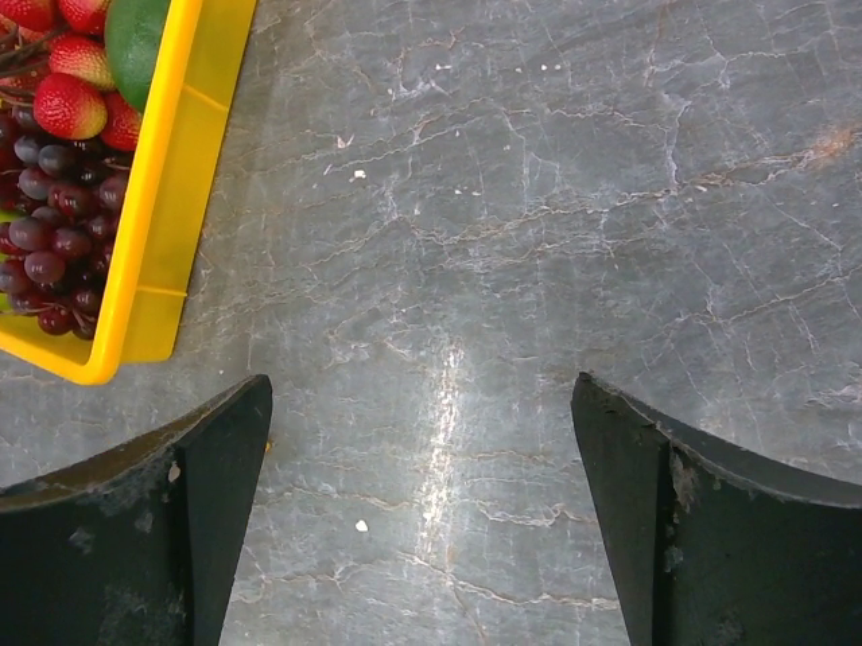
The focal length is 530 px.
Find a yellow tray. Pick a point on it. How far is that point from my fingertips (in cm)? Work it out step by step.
Where the fingertips would meet: at (420, 388), depth ~ 14.9 cm
Yellow tray: at (205, 37), depth ~ 31.6 cm
Forward = object depth - fingertip depth = 31.6 - 14.9 = 16.7 cm
Right of the fingertips ~ -13.3 cm
Down from the fingertips ~ -19.2 cm
Distance = sqrt(forward**2 + right**2 + down**2) = sqrt(16.7**2 + (-13.3)**2 + (-19.2)**2) = 28.7 cm
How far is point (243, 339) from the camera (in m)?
0.337
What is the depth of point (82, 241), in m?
0.329
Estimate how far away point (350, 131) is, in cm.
31.7
